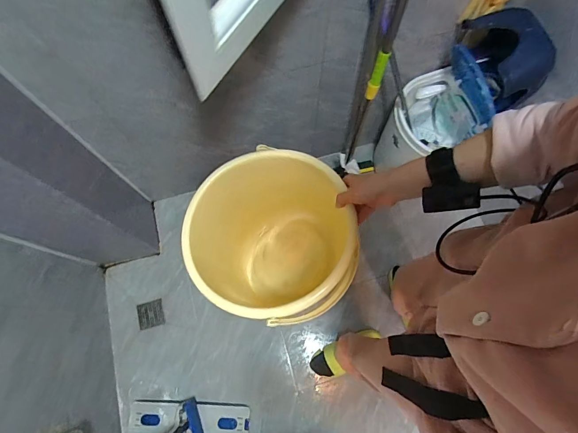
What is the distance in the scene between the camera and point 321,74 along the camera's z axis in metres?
1.042

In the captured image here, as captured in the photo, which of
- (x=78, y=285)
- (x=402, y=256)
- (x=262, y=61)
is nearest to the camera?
(x=262, y=61)

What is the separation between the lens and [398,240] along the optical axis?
1509 millimetres

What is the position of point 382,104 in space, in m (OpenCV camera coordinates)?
(0.356, -0.427, 1.313)

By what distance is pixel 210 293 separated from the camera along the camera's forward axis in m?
0.591

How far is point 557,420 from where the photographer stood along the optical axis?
8.25 inches

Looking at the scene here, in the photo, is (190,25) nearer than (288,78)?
Yes

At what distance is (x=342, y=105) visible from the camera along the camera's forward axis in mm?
1237

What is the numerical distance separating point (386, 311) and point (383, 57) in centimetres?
95.4

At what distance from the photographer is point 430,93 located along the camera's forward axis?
1266mm

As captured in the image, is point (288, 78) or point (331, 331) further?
point (331, 331)

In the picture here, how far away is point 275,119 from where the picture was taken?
1196mm

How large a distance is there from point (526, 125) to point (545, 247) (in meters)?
0.218

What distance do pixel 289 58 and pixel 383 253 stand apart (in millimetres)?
928

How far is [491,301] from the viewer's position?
290 mm

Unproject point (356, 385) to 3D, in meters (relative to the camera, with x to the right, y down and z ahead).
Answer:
(0.244, 0.615, 1.256)

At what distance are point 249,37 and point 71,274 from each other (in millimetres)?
1003

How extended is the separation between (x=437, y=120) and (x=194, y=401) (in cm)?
144.4

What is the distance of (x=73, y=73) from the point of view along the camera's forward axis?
75.2 cm

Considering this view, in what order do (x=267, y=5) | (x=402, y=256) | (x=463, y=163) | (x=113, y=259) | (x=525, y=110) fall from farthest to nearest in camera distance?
(x=402, y=256), (x=113, y=259), (x=267, y=5), (x=463, y=163), (x=525, y=110)

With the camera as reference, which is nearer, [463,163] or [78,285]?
[463,163]

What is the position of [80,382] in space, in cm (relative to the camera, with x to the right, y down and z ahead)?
(-67.2, 53.7, 111.1)

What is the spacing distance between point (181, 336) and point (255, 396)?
36.2cm
